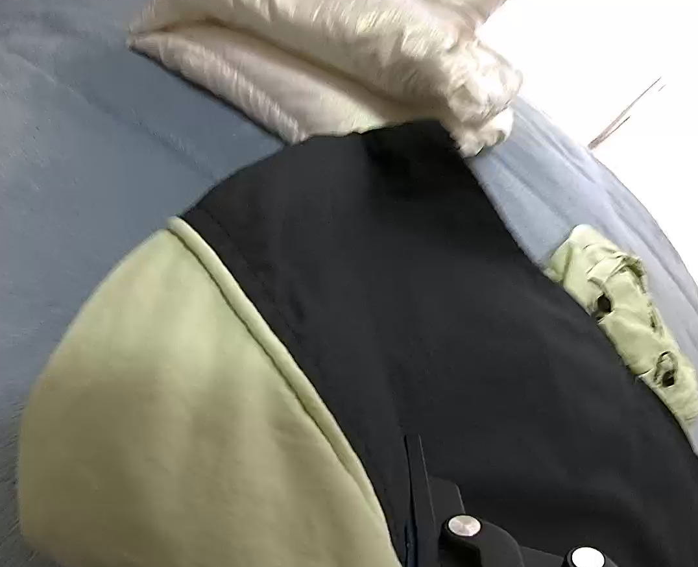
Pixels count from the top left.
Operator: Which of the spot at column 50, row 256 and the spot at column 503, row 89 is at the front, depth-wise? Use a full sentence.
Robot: Comparing the spot at column 50, row 256 with the spot at column 503, row 89, the nearer to the camera is the spot at column 50, row 256.
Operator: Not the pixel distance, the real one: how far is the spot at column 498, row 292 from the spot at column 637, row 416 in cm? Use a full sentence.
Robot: As the crow flies, the spot at column 498, row 292 to the spot at column 637, row 416 is 16.1cm.
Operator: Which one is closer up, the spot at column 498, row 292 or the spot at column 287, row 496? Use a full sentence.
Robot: Of the spot at column 498, row 292 and the spot at column 287, row 496, the shallower in depth is the spot at column 287, row 496.
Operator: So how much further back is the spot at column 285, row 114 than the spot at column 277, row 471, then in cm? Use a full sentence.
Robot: Depth-wise, the spot at column 285, row 114 exceeds the spot at column 277, row 471 by 19.3cm.
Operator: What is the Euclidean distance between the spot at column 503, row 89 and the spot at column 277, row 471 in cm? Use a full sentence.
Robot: distance from the spot at column 503, row 89 to the spot at column 277, row 471 is roughly 35.9cm
